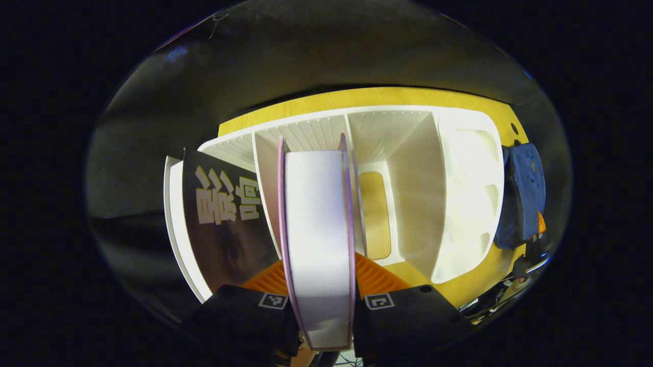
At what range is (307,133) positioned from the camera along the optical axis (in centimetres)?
15.0

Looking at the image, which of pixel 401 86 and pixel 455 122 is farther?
pixel 401 86

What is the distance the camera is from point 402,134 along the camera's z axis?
0.551 feet

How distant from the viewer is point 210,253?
78 mm

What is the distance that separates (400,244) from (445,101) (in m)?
0.427

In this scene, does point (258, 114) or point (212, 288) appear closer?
point (212, 288)

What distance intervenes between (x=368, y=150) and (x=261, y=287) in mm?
214

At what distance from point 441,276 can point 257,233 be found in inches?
8.89

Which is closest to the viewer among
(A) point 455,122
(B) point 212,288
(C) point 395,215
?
(B) point 212,288

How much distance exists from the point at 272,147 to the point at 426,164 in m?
0.165

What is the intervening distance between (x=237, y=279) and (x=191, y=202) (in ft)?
0.241

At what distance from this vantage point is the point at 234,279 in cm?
8.8

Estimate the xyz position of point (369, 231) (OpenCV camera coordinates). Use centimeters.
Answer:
(7.8, 9.5, 28.3)

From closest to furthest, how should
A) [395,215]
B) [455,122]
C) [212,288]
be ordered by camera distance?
1. [212,288]
2. [455,122]
3. [395,215]

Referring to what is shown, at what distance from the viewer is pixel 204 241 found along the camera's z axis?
0.077 metres

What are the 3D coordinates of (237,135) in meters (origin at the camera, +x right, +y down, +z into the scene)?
(-0.083, -0.052, 0.128)

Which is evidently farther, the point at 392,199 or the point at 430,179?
the point at 392,199

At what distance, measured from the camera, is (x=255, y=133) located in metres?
0.130

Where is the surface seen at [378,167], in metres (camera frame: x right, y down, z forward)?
(0.094, -0.037, 0.289)

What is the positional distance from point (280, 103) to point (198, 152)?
29.6cm

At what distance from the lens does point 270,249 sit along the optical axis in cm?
15.8

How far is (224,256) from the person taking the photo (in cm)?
8.9

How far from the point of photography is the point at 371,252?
27.9 centimetres
